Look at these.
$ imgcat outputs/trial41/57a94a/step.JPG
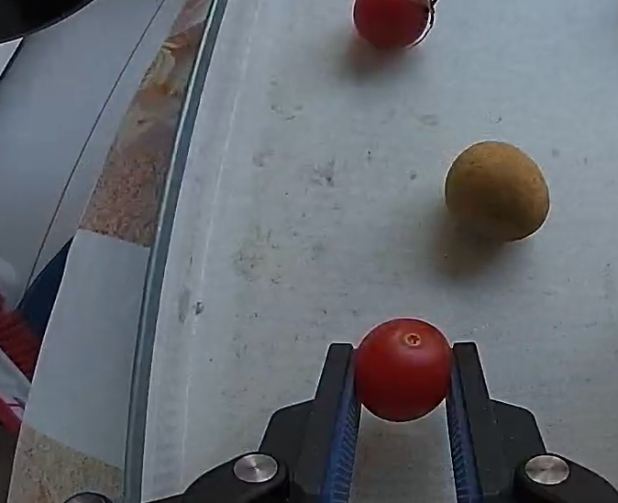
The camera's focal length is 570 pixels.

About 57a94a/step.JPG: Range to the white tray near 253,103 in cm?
16.6
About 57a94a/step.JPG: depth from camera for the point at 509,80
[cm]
16.0
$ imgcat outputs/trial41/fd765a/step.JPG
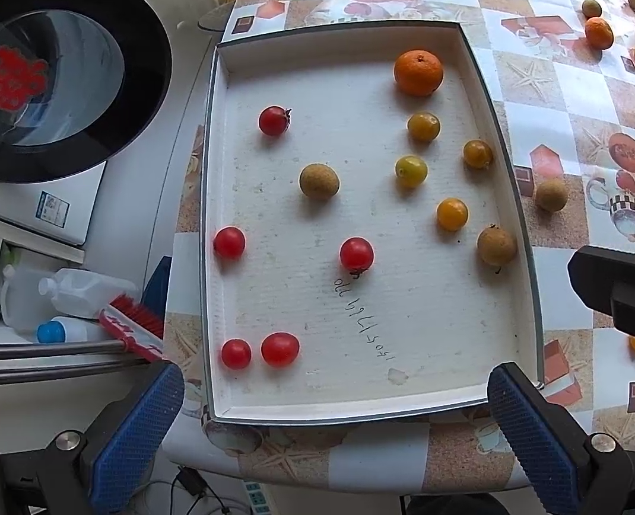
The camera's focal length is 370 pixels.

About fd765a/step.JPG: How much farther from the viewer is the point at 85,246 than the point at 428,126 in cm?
66.1
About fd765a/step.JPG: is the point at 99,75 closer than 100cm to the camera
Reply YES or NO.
YES.
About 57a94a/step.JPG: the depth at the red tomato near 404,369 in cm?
10.7
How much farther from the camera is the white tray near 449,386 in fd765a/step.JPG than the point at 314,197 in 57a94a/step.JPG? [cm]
6.7
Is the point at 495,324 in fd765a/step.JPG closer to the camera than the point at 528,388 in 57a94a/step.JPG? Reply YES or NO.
NO.
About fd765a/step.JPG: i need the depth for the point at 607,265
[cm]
7.0
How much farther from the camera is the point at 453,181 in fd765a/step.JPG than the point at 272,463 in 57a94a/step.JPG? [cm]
16.5
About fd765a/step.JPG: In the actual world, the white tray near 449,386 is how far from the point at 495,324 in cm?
5.3
